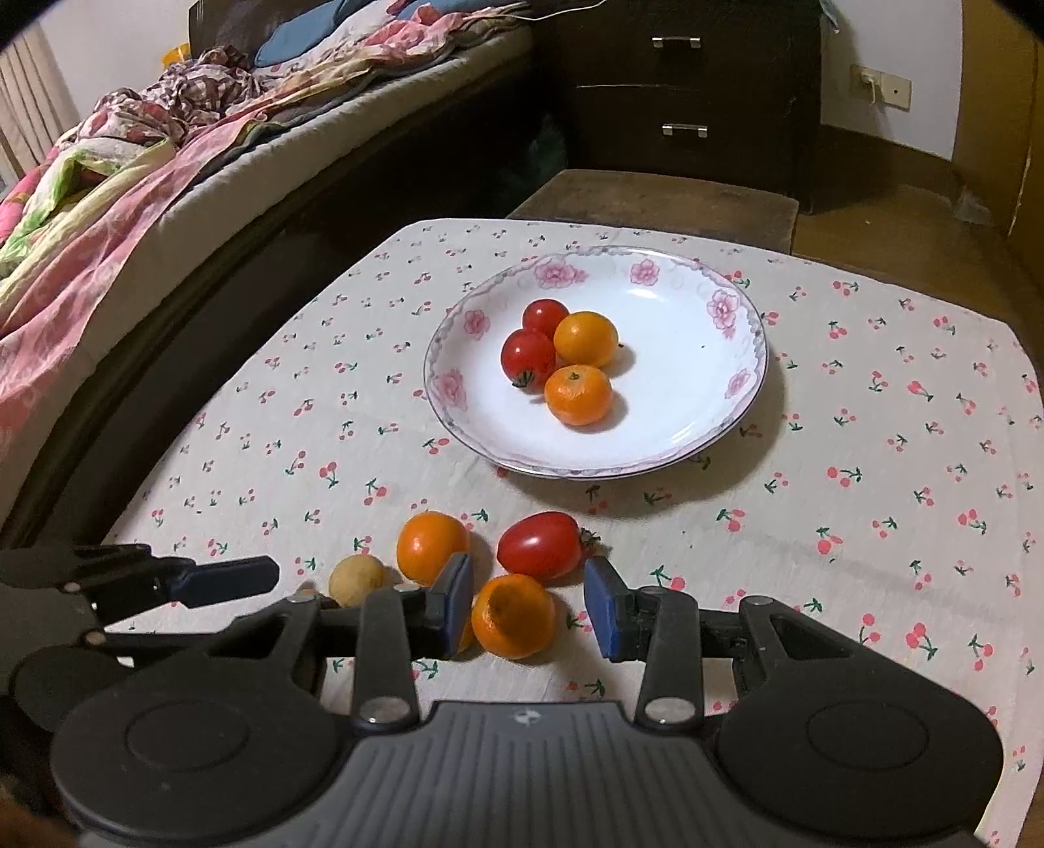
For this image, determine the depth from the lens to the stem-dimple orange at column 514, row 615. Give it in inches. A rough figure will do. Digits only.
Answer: 7
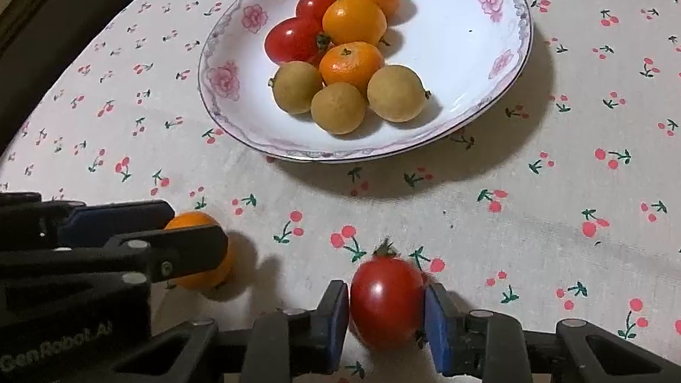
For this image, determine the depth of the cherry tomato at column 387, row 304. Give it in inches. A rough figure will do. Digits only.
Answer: 5
